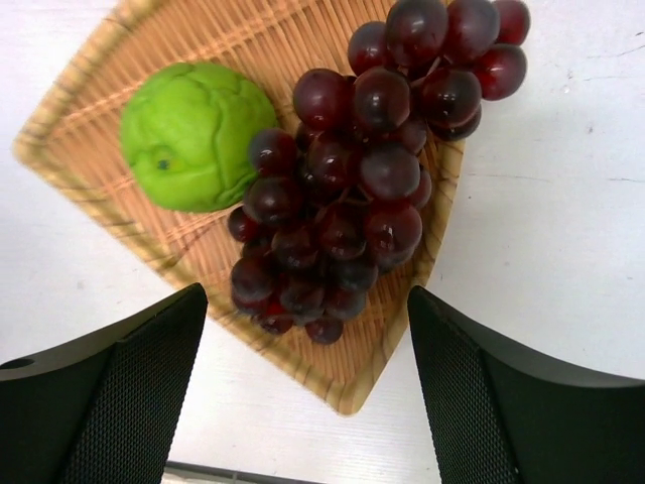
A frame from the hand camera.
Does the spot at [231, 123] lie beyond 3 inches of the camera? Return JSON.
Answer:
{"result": true}
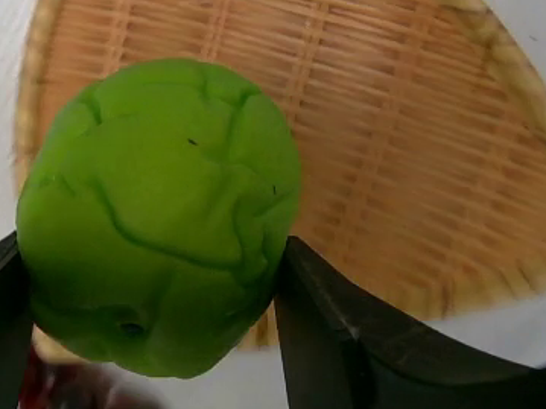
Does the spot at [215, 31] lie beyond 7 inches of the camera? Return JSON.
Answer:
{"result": true}
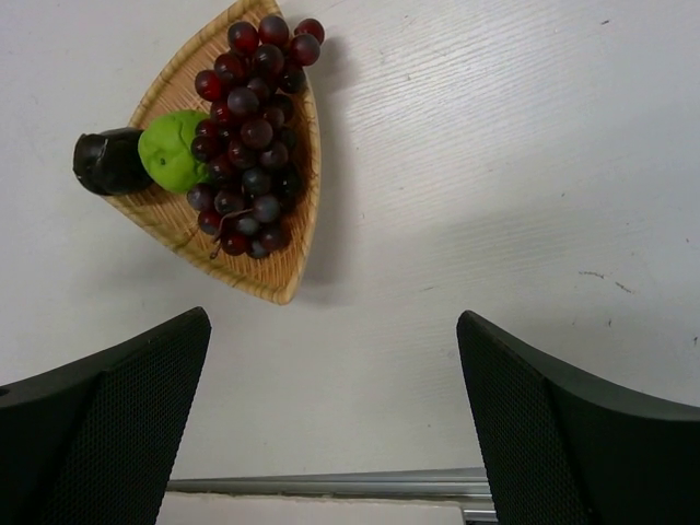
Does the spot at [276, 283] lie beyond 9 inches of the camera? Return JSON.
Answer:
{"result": true}
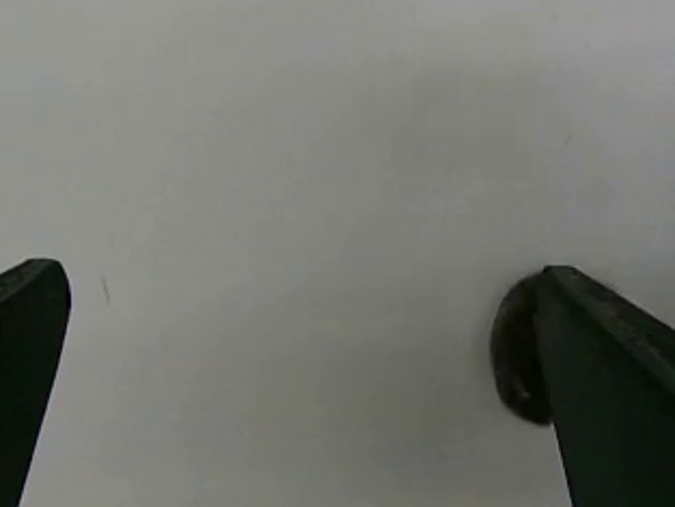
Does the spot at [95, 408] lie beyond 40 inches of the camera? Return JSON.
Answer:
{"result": false}
